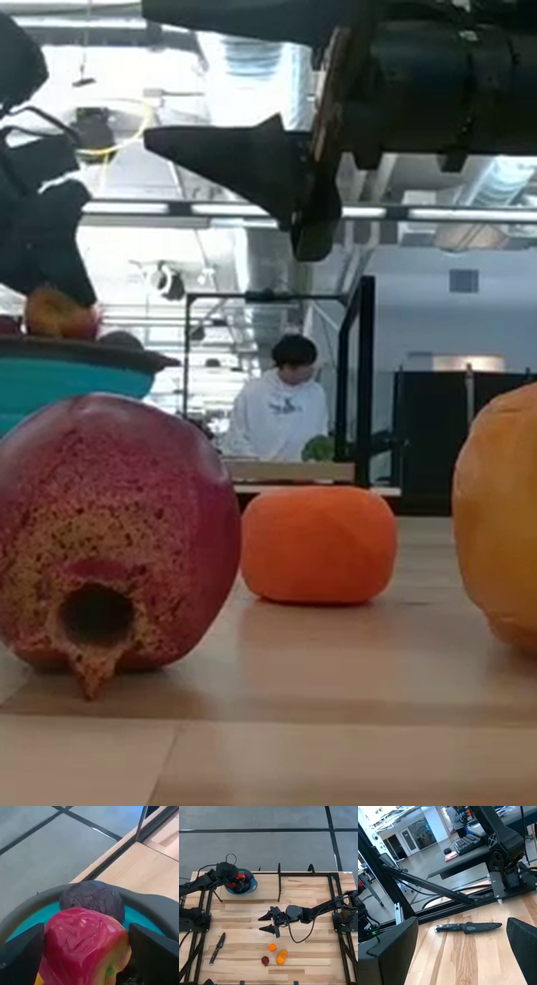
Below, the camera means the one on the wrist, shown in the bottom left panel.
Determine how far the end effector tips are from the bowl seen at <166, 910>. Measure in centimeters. 10 centimeters.
